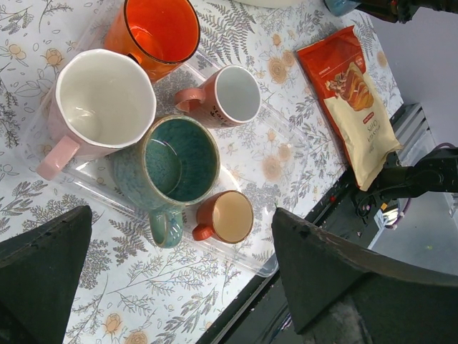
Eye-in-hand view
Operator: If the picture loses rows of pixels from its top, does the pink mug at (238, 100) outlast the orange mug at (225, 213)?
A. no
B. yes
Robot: A.
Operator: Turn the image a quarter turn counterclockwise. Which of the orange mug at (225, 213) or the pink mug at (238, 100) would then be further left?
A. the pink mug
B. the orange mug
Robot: A.
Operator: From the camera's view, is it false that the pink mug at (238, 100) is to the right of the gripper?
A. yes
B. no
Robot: B.
